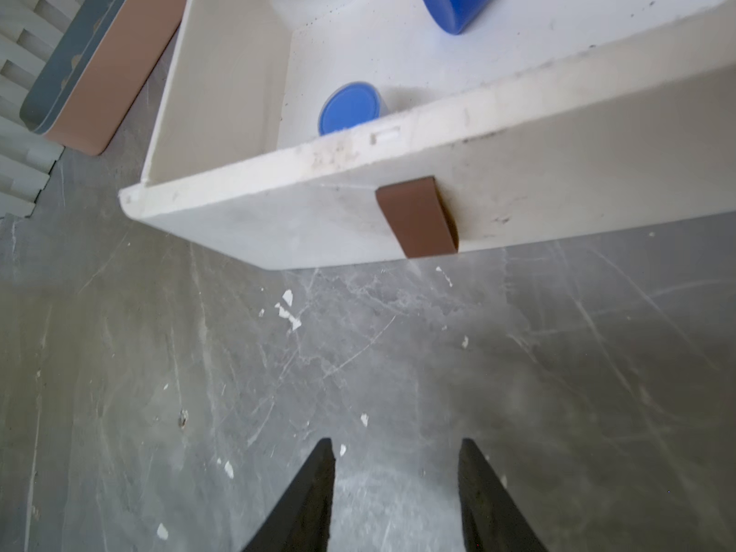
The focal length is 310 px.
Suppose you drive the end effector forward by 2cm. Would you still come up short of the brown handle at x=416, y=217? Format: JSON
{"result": true}
